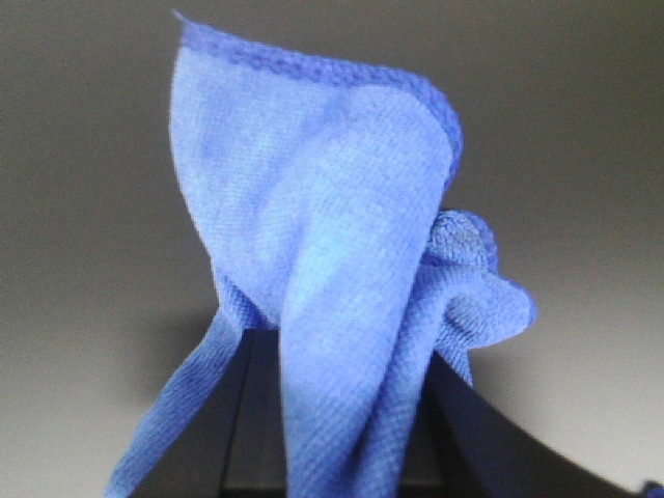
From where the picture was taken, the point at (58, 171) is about 16.1 centimetres away.
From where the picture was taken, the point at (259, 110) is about 12.0 centimetres away.
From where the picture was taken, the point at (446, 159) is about 11.7 centimetres away.
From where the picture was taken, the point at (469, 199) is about 15.6 centimetres away.
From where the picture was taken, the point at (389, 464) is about 7.8 centimetres away.
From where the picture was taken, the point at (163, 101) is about 16.4 centimetres away.
